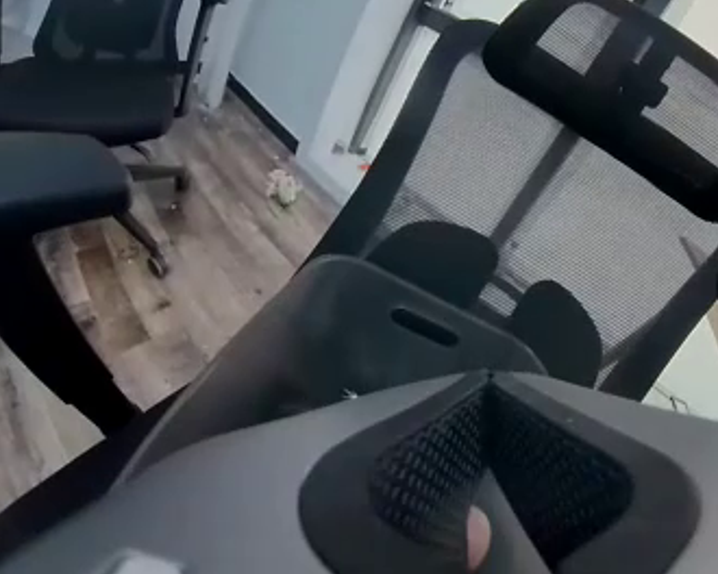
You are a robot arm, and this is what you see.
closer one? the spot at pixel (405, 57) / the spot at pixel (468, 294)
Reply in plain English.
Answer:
For the spot at pixel (405, 57) versus the spot at pixel (468, 294), closer to the camera is the spot at pixel (468, 294).
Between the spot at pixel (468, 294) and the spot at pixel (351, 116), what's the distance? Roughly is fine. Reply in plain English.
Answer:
Measured in 3D, the distance from the spot at pixel (468, 294) to the spot at pixel (351, 116) is 1.41 meters.
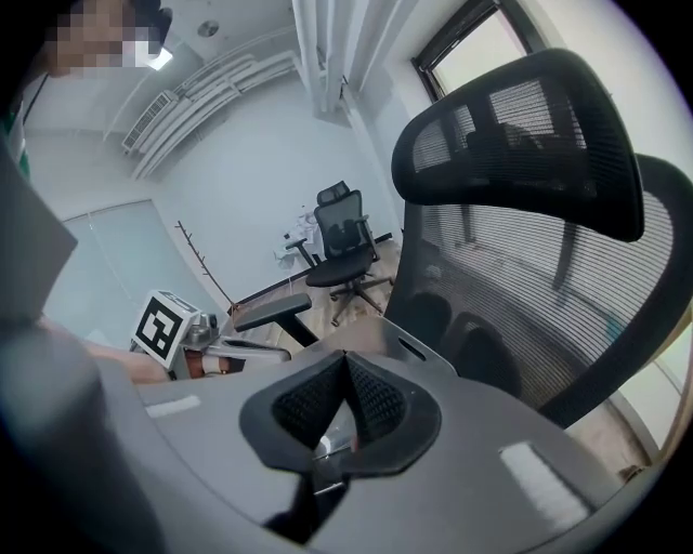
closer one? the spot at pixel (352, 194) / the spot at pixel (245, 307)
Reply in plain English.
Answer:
For the spot at pixel (352, 194) versus the spot at pixel (245, 307), closer to the camera is the spot at pixel (352, 194).
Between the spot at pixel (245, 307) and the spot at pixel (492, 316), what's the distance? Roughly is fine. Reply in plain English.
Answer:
Measured in 3D, the distance from the spot at pixel (245, 307) to the spot at pixel (492, 316) is 2.98 meters.
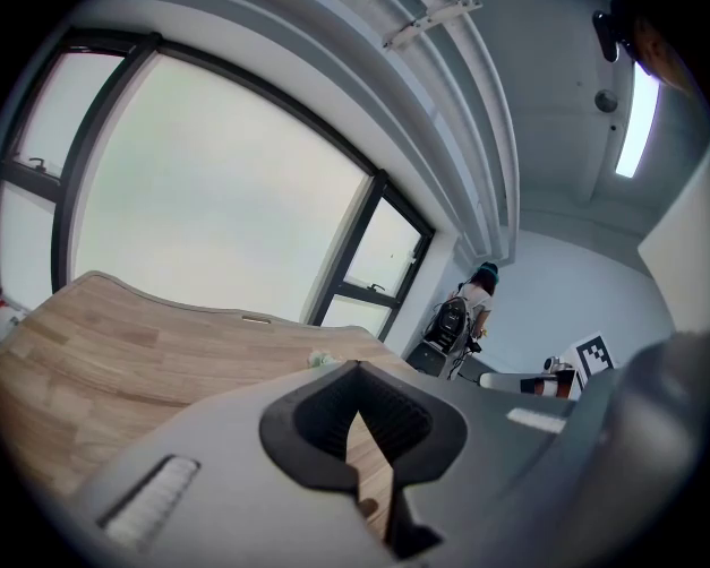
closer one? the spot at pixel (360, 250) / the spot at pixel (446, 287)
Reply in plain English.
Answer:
For the spot at pixel (360, 250) versus the spot at pixel (446, 287), closer to the camera is the spot at pixel (360, 250).
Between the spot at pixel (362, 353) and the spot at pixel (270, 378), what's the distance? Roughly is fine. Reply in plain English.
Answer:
Measured in 3D, the distance from the spot at pixel (362, 353) to the spot at pixel (270, 378) is 0.46 meters.
